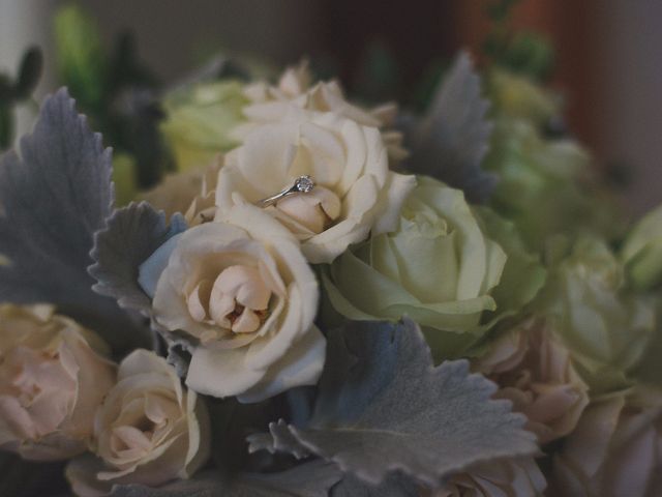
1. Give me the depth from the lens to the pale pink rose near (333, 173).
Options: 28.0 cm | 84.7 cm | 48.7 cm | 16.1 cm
28.0 cm
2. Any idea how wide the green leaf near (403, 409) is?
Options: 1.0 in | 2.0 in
2.0 in
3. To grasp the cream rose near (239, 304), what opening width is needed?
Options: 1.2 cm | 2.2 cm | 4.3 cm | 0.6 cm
4.3 cm
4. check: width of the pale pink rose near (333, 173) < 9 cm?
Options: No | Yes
Yes
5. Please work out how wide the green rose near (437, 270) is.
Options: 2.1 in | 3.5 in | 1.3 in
2.1 in
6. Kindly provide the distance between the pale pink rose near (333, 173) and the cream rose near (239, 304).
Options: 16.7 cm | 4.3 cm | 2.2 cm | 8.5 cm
4.3 cm
